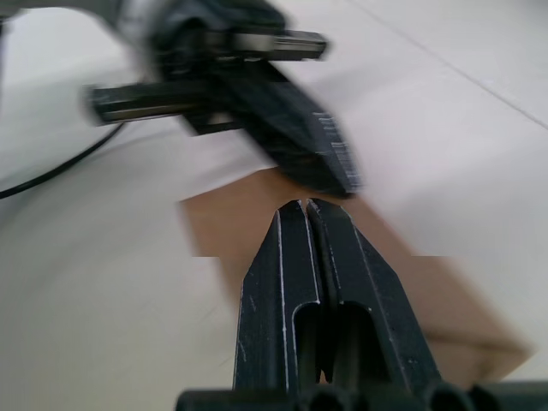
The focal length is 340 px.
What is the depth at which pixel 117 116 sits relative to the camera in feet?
0.432

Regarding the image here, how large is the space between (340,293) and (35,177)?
24.9 centimetres

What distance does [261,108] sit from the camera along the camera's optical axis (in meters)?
0.133

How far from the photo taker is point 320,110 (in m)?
0.138

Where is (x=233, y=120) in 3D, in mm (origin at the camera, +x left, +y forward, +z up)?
(18, 149, 37)

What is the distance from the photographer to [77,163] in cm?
24.2

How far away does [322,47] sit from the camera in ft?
0.565

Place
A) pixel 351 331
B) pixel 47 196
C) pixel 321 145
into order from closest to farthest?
pixel 351 331, pixel 321 145, pixel 47 196

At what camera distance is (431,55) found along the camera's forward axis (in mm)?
312

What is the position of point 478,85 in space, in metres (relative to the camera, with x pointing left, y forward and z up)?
(-0.173, 0.282, 0.101)

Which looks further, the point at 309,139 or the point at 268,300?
the point at 309,139

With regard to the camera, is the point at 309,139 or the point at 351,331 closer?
the point at 351,331

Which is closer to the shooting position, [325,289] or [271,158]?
[325,289]

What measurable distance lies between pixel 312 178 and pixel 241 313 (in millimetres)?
75

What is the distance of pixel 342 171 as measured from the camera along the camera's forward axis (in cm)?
12.3

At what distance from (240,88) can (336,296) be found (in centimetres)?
10.4

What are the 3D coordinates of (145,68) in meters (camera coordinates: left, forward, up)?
(0.062, 0.159, 0.065)

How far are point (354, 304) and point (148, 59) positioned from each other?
142mm

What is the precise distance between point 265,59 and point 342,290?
124 mm

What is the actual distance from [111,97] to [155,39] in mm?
34

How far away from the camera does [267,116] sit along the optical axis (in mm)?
130

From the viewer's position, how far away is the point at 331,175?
123 millimetres

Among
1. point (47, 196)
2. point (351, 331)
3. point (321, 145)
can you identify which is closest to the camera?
point (351, 331)
